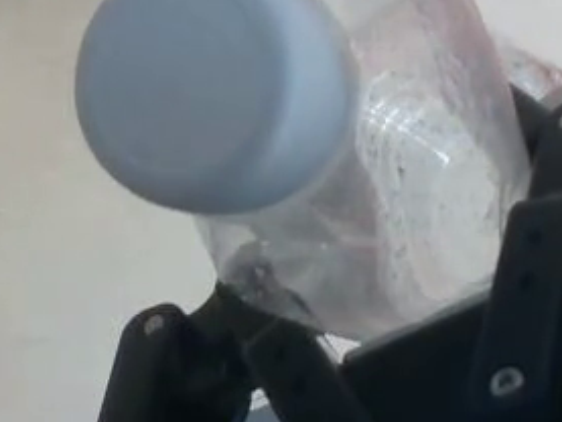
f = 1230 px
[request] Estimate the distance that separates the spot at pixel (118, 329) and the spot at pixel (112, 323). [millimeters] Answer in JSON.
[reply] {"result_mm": 8}
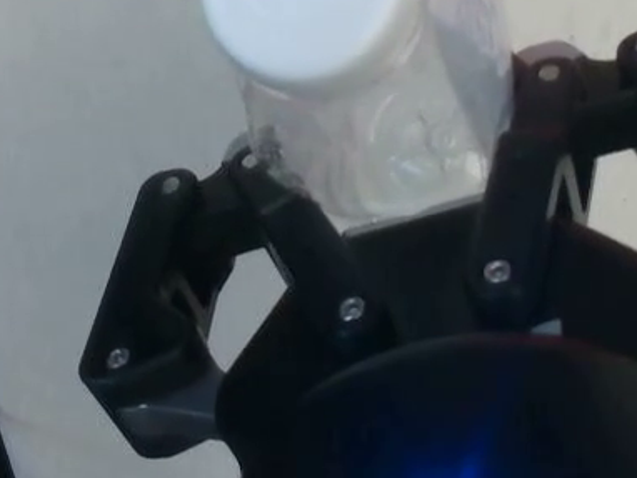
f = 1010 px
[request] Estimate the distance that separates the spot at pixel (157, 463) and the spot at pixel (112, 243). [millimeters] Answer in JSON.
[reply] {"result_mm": 193}
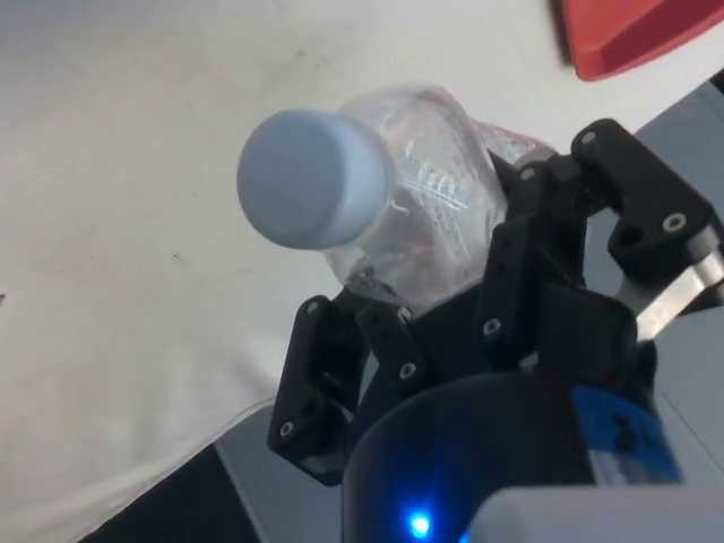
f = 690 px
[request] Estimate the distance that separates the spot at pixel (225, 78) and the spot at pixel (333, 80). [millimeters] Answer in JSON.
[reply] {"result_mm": 68}
